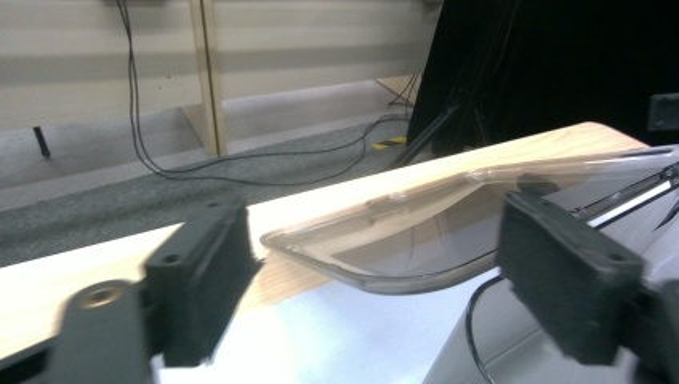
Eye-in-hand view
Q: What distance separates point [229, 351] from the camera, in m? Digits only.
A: 0.165
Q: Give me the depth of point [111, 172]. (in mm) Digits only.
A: 1255
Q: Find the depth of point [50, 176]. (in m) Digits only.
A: 1.199
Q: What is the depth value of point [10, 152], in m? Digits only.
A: 1.257
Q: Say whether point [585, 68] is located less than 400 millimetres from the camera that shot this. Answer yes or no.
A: no
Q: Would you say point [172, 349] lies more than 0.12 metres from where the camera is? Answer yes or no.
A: no
